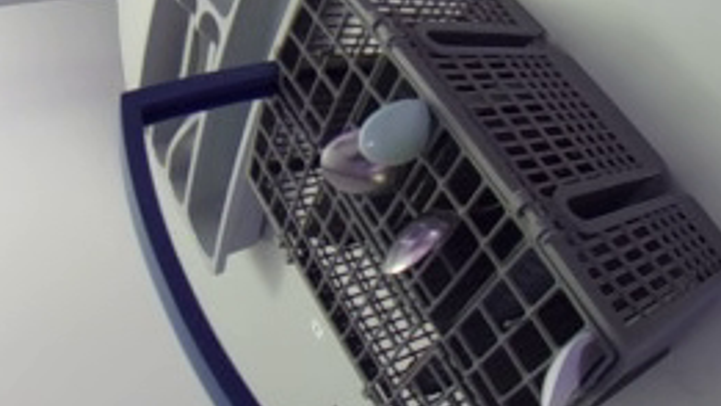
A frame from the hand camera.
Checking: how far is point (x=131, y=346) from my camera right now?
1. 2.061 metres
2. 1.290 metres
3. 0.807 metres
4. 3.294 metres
3

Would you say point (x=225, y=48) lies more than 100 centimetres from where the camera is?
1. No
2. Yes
1

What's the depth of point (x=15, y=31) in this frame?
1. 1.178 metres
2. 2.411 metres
1

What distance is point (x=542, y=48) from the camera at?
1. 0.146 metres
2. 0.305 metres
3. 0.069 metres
2

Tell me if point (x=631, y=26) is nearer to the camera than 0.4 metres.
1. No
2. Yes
2

